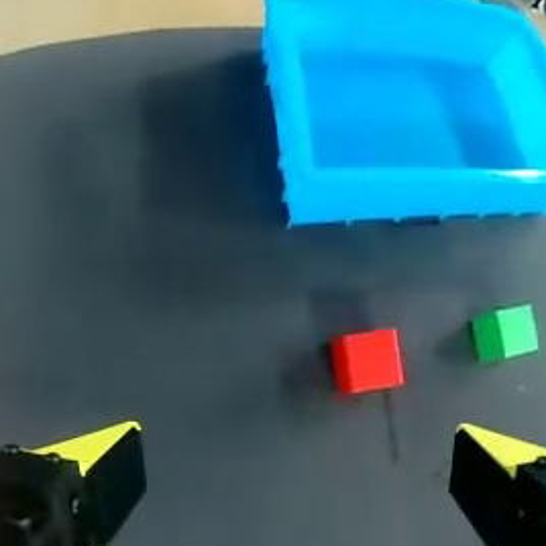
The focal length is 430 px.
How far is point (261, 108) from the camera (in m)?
0.29
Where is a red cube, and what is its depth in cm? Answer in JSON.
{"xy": [363, 359], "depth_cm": 21.9}
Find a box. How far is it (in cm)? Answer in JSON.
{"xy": [420, 123], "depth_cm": 30.0}
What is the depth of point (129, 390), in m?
0.22
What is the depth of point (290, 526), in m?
0.21
